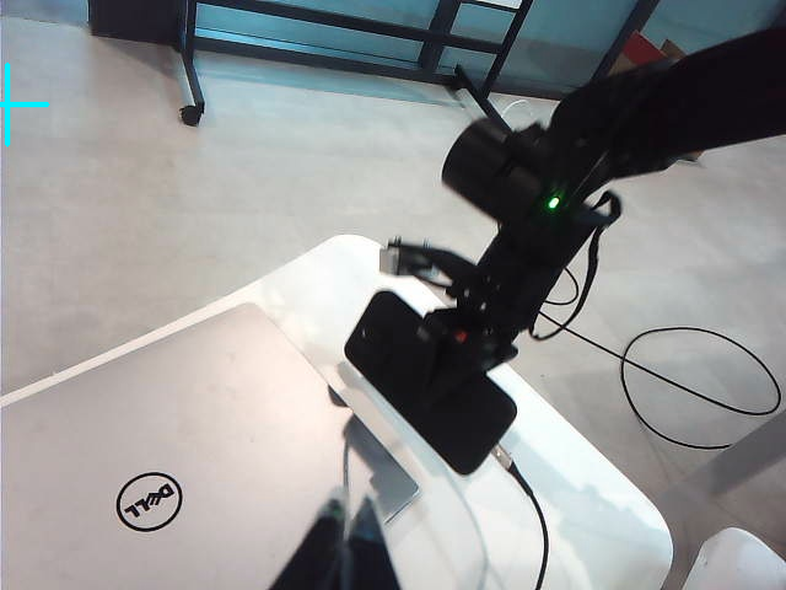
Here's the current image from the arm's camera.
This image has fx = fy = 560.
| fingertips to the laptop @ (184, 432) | 35.7 centimetres |
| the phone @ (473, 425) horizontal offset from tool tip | 6.3 centimetres to the right |
